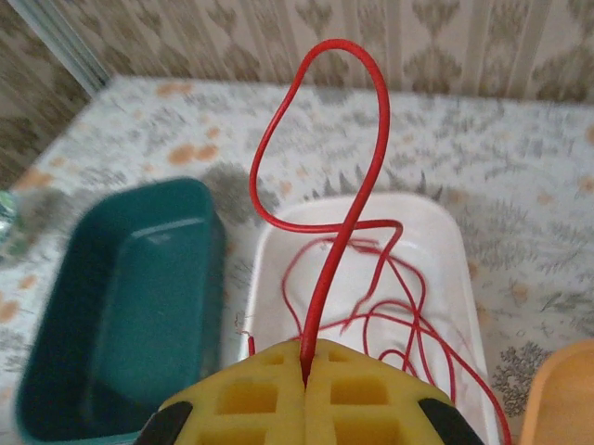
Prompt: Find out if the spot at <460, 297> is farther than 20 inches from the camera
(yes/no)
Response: No

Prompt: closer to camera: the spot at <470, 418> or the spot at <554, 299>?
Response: The spot at <470, 418>

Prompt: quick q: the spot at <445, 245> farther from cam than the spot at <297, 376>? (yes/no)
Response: Yes

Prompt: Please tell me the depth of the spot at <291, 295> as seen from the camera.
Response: 13.5 inches

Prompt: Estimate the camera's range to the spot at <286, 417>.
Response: 2.3 inches

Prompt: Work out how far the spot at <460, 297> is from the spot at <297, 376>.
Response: 8.5 inches

